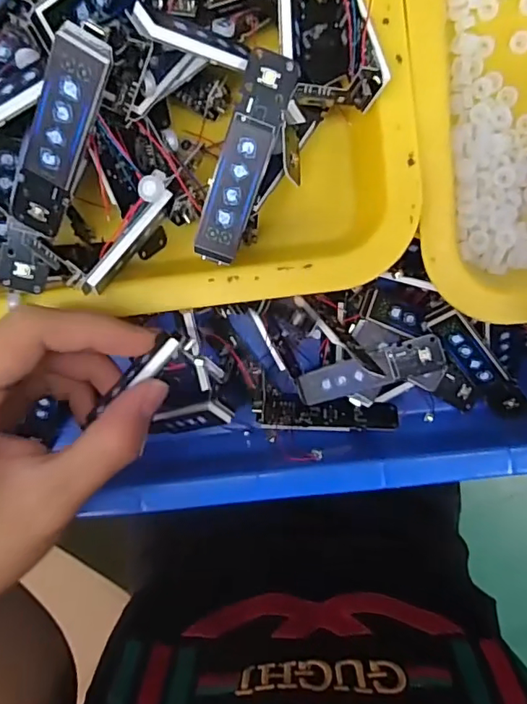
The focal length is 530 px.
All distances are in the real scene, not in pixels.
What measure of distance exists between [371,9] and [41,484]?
21.3cm

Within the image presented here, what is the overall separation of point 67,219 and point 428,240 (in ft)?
0.509

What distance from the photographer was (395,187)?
203 millimetres

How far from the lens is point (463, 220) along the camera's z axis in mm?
225

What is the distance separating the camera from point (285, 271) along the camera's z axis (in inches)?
8.29

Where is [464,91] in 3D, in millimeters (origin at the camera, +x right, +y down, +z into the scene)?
(87, -113, 222)

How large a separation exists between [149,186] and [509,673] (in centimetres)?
31.2

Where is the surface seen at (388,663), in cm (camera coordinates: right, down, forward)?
(7.3, 18.2, 31.1)

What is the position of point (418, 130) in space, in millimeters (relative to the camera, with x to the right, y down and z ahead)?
(61, -87, 202)

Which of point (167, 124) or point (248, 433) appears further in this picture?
point (248, 433)

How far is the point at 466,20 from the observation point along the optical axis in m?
0.216

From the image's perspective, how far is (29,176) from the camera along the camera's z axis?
19.8 cm

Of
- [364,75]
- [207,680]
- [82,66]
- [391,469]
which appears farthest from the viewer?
[207,680]

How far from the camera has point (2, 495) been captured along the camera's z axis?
177 mm

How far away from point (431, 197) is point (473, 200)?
0.092 ft

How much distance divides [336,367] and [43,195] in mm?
162

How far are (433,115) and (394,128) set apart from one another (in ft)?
0.053

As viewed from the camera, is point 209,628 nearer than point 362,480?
No

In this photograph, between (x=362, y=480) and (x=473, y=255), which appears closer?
(x=473, y=255)

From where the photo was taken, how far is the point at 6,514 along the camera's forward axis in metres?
0.177

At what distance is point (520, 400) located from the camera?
0.282 meters

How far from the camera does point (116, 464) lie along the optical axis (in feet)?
0.634

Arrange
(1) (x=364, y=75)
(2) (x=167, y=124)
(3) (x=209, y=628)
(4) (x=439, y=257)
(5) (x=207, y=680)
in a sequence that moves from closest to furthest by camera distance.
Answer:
(1) (x=364, y=75) < (4) (x=439, y=257) < (2) (x=167, y=124) < (5) (x=207, y=680) < (3) (x=209, y=628)
